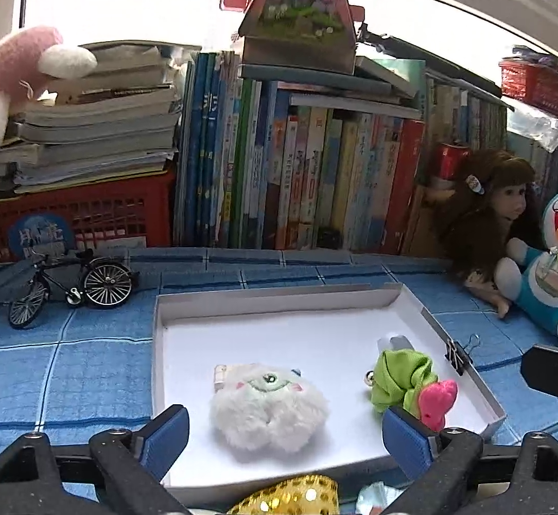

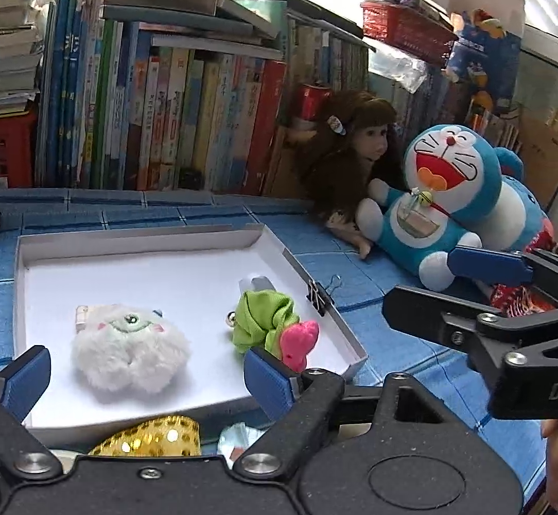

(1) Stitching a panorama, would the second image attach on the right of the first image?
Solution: Yes.
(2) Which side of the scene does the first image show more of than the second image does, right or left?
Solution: Left.
